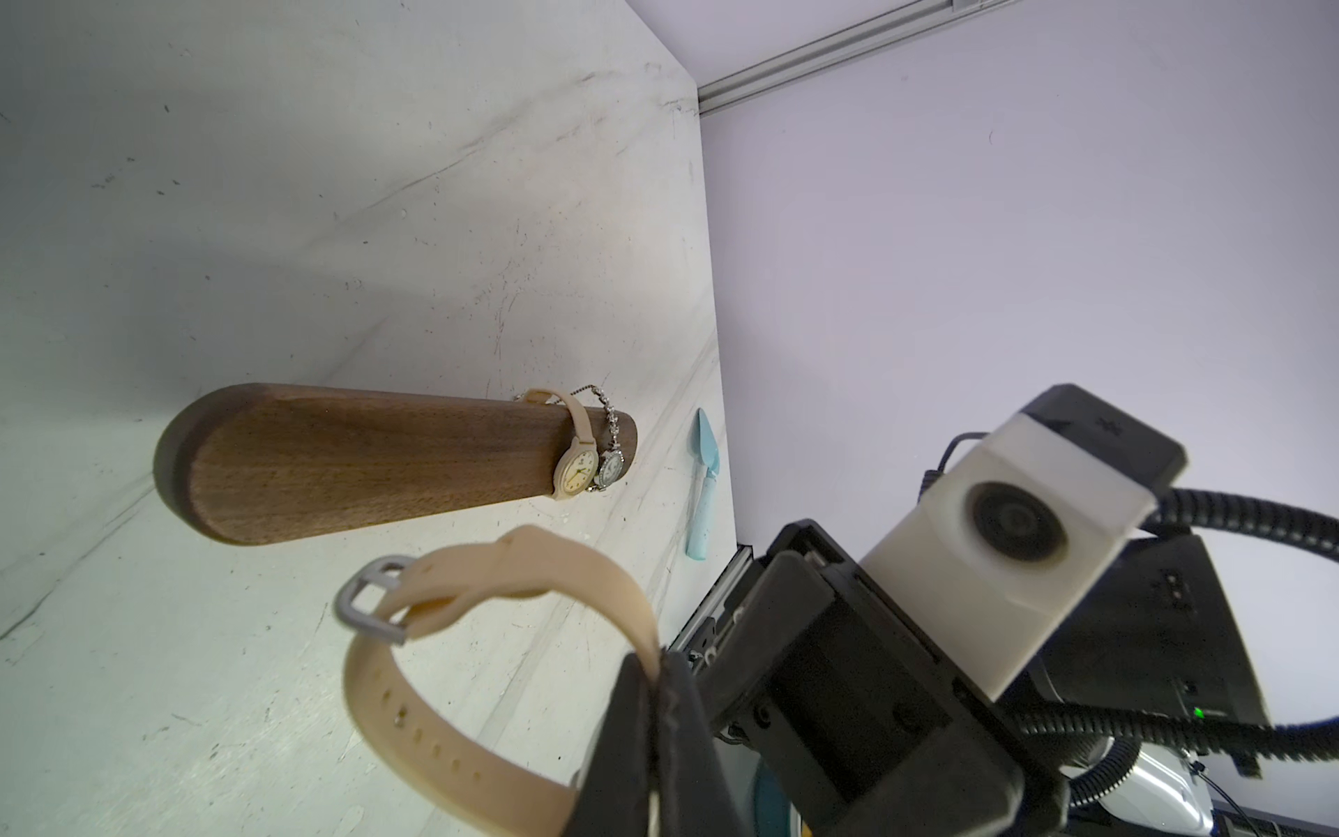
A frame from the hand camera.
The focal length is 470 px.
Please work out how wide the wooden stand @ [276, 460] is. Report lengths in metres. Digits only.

0.049

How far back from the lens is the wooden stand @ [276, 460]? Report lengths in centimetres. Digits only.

15.2

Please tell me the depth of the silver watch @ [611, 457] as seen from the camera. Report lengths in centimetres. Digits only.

31.3

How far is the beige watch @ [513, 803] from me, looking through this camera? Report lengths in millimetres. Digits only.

101

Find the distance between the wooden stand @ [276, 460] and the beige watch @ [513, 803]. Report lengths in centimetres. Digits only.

12.4

